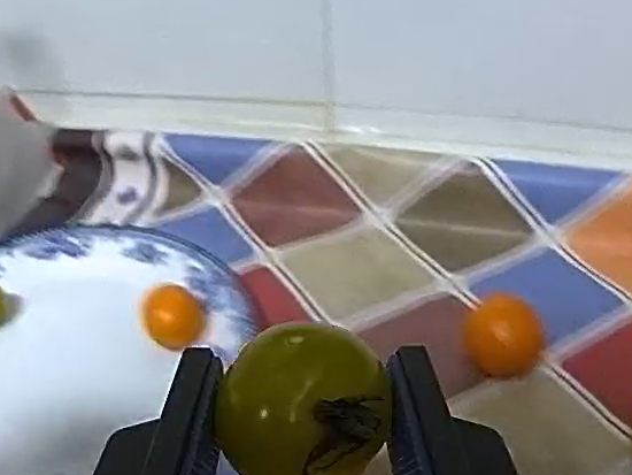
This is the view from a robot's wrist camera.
(1) How about the orange located at (500, 327), does it exceed 6 centimetres across?
Solution: nope
(2) What depth does the camera see the orange located at (500, 327) at? (in cm)
Solution: It's about 32.0 centimetres away.
